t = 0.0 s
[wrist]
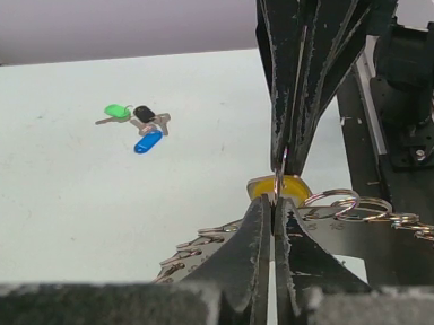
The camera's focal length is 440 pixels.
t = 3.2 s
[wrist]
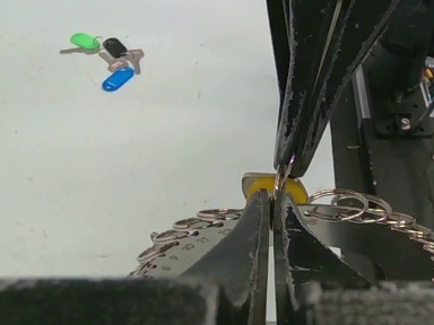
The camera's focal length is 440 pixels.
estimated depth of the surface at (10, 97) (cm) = 58
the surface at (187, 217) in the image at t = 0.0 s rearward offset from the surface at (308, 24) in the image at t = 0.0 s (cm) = 37
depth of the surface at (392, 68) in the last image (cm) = 51
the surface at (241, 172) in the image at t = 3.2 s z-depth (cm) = 48
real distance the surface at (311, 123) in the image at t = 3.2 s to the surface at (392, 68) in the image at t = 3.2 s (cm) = 42
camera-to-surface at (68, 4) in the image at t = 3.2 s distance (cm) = 72
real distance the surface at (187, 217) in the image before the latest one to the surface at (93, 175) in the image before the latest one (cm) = 16
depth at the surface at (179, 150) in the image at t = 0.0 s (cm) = 62
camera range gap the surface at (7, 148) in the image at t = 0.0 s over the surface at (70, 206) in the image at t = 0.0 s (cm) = 11
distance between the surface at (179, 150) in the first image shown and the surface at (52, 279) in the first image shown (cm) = 22
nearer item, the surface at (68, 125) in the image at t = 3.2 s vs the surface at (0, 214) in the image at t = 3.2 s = surface at (0, 214) in the image at t = 3.2 s
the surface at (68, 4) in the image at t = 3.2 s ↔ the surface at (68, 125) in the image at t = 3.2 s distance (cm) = 27
